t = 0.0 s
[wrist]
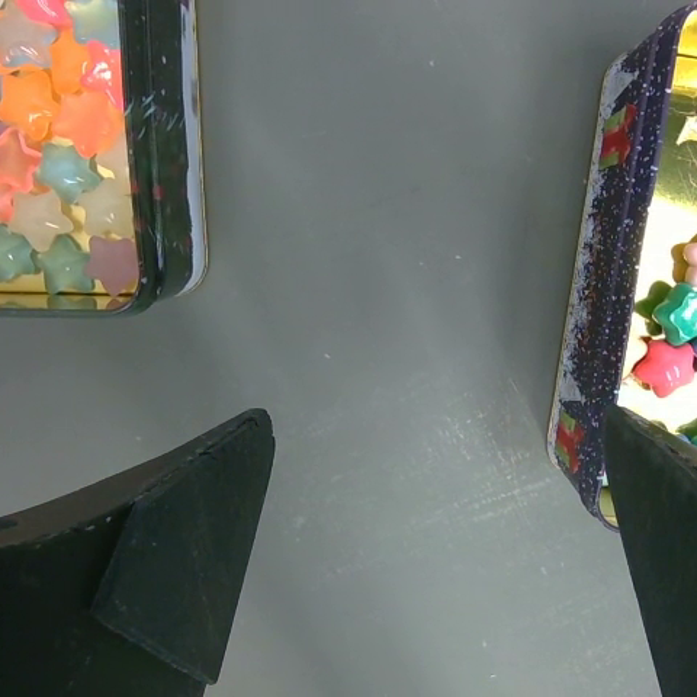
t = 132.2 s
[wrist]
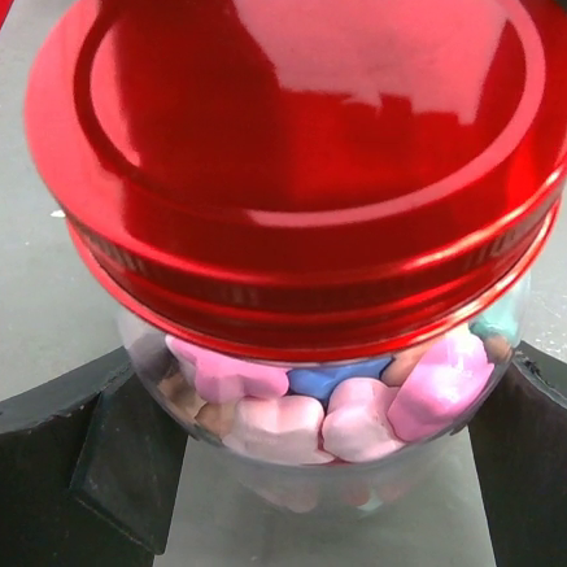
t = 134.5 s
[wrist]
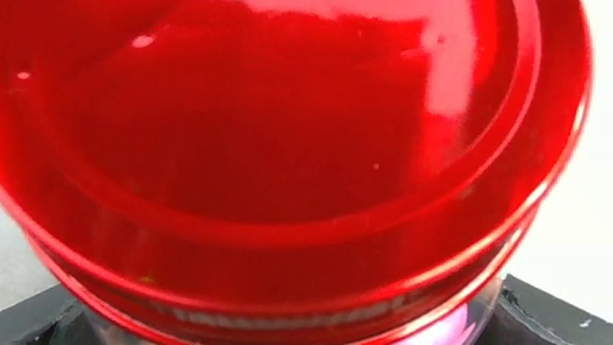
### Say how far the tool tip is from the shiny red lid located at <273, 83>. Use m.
0.101 meters

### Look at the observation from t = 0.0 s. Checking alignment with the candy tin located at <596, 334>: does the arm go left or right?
right

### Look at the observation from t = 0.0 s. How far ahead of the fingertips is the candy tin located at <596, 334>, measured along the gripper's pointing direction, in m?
0.052 meters

